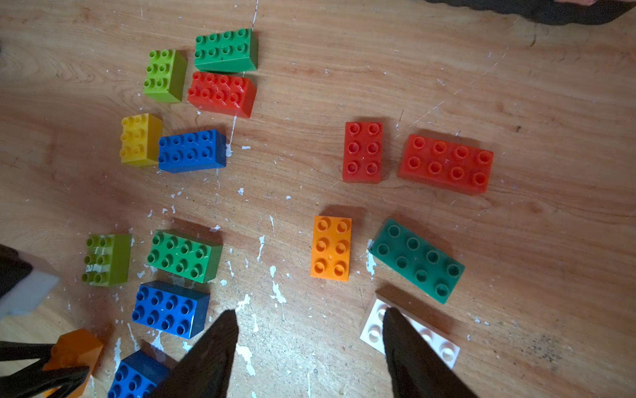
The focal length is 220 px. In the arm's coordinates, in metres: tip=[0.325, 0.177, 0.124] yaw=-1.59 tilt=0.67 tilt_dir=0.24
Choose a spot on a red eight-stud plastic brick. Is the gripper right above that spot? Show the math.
Red eight-stud plastic brick: at (446, 163)
Going straight down, the gripper lands at: (334, 282)
Gap right in the picture ≈ 0.090 m
Gap up in the picture ≈ 0.089 m
Picture right, in the arm's axes = (cos(yaw), sin(yaw)) = (cos(-1.59), sin(-1.59)) = (-0.019, -1.000)
Picture up, in the arm's axes = (-sin(yaw), cos(yaw)) = (1.000, -0.019)
Move = gap right × picture right + gap up × picture up = 0.090 × (-0.019, -1.000) + 0.089 × (1.000, -0.019) = (0.087, -0.092) m
Target = tip + move = (0.325, 0.177) + (0.087, -0.092) = (0.412, 0.085) m
Length of the move = √(0.087² + (-0.092)²) = 0.127 m
Lined up (within 0.02 m)? 0.127 ≥ 0.02, so no
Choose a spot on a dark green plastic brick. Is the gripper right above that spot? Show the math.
Dark green plastic brick: at (416, 260)
Going straight down, the gripper lands at: (334, 282)
Gap right in the picture ≈ 0.063 m
Gap up in the picture ≈ 0.018 m
Picture right, in the arm's axes = (cos(yaw), sin(yaw)) = (cos(-1.59), sin(-1.59)) = (-0.019, -1.000)
Picture up, in the arm's axes = (-sin(yaw), cos(yaw)) = (1.000, -0.019)
Move = gap right × picture right + gap up × picture up = 0.063 × (-0.019, -1.000) + 0.018 × (1.000, -0.019) = (0.017, -0.063) m
Target = tip + move = (0.325, 0.177) + (0.017, -0.063) = (0.342, 0.114) m
Length of the move = √(0.017² + (-0.063)²) = 0.065 m
Lined up (within 0.02 m)? 0.065 ≥ 0.02, so no
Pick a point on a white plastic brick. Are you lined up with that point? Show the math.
White plastic brick: at (374, 329)
Going straight down, the gripper lands at: (334, 282)
Gap right in the picture ≈ 0.030 m
Gap up in the picture ≈ -0.030 m
Picture right, in the arm's axes = (cos(yaw), sin(yaw)) = (cos(-1.59), sin(-1.59)) = (-0.019, -1.000)
Picture up, in the arm's axes = (-sin(yaw), cos(yaw)) = (1.000, -0.019)
Move = gap right × picture right + gap up × picture up = 0.030 × (-0.019, -1.000) + (-0.030) × (1.000, -0.019) = (-0.031, -0.029) m
Target = tip + move = (0.325, 0.177) + (-0.031, -0.029) = (0.294, 0.148) m
Length of the move = √((-0.031)² + (-0.029)²) = 0.042 m
Lined up (within 0.02 m)? 0.042 ≥ 0.02, so no
